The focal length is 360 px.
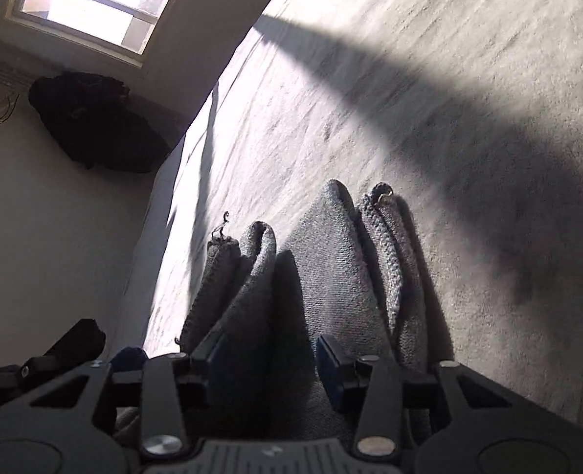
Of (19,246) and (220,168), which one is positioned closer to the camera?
(220,168)

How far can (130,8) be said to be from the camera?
2.015 metres

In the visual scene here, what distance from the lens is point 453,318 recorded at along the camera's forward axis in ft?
0.430

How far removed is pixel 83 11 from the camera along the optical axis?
1.965m

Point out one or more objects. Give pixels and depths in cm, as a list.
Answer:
- black bag (95, 124): 211.0 cm

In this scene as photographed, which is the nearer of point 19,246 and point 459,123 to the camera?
point 459,123

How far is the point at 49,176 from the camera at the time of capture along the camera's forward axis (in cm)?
198.0

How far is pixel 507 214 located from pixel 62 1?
3.018 metres

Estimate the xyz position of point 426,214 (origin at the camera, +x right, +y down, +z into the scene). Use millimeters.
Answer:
(65, -11, 166)

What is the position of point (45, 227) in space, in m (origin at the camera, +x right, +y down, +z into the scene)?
(-1.448, -0.073, 1.797)

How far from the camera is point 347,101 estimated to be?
0.294m

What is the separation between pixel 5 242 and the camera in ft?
5.202

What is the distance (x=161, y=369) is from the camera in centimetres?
8.3

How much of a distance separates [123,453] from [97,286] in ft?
6.817

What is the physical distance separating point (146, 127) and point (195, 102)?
43.2 cm

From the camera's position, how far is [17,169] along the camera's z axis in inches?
72.56

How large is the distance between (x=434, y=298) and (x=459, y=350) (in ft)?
0.084

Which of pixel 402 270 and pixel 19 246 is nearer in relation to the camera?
pixel 402 270
